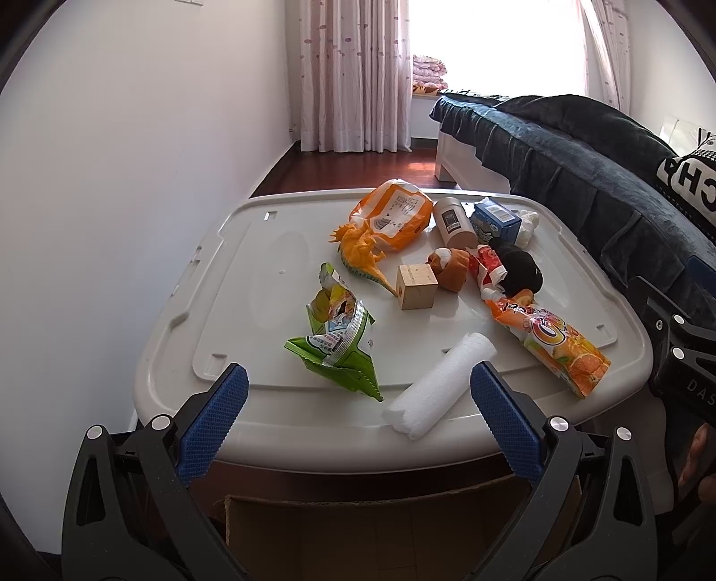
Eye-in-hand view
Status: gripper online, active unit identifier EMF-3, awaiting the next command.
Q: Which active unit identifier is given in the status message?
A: EMF-3
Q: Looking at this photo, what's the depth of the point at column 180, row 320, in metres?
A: approx. 0.27 m
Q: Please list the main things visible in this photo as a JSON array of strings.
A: ["white plastic table surface", "green snack wrapper", "orange and white bag", "orange dinosaur toy", "wooden block", "white roll", "orange snack packet", "blue box", "beige cylindrical container", "black round object", "bed", "curtains", "window", "cardboard box", "gripper jaws"]
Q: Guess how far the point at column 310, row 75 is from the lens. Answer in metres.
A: approx. 1.43 m
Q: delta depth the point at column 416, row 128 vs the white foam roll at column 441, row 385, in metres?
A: approx. 1.64 m
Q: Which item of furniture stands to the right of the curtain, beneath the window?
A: A bed with dark blue covers stands to the right of the curtain, beneath the window.
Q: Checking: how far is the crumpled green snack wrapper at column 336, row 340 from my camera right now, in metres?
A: approx. 0.19 m
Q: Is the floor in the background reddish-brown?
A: Yes, the floor in the background is reddish-brown.
